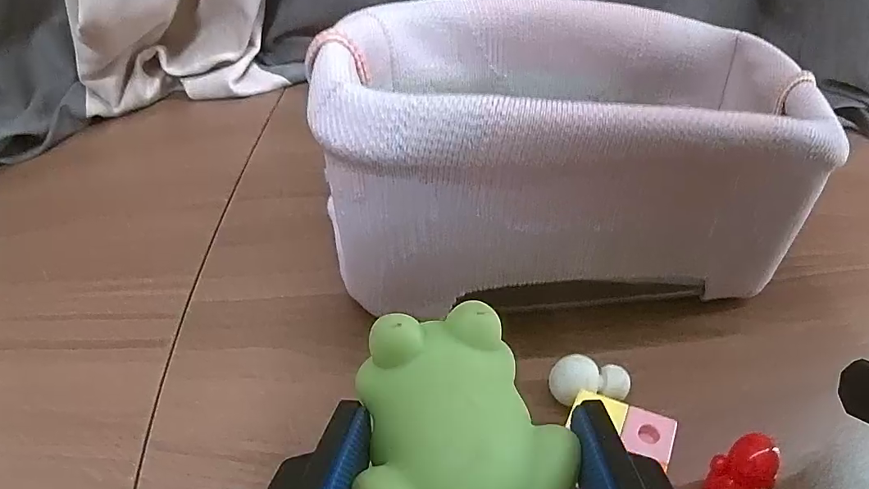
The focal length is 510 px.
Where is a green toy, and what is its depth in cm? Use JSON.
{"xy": [465, 484], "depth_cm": 9.3}
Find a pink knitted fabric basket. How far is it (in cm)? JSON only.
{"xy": [497, 139], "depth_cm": 14.6}
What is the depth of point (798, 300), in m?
0.245
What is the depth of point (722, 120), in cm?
15.1
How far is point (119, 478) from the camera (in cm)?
15.7
